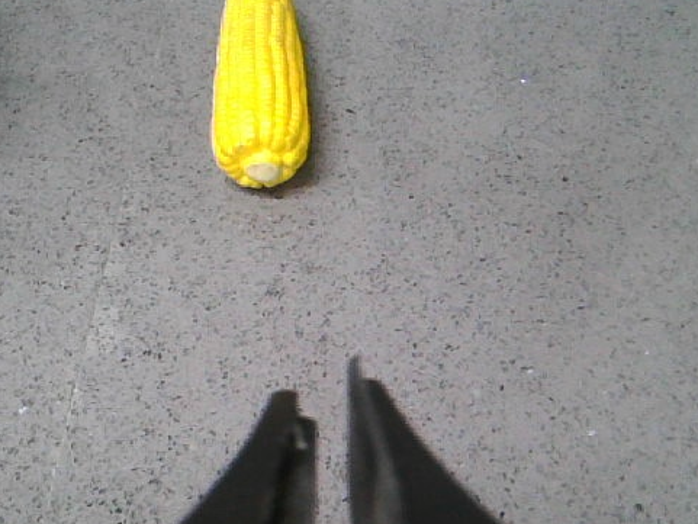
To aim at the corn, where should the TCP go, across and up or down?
The alignment correction needed for the corn in the gripper's own frame is 32 millimeters left and 22 millimeters up.
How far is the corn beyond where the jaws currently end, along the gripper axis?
The gripper's remaining advance to be level with the corn is 286 millimeters.
